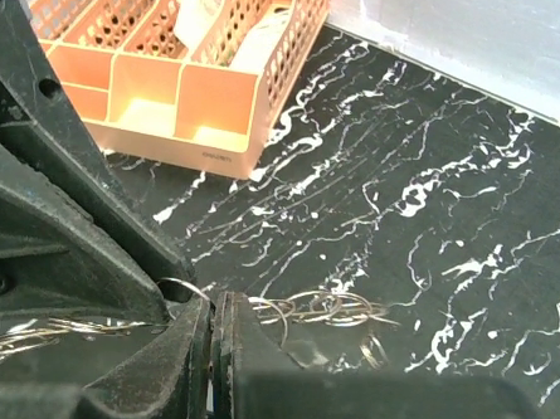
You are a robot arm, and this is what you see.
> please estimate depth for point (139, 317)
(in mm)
139
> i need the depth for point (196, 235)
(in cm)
48.2
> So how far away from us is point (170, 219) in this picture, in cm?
49.6
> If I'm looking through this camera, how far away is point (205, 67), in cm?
49.9
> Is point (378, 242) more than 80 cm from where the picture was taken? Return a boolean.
false
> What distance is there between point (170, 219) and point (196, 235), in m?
0.036
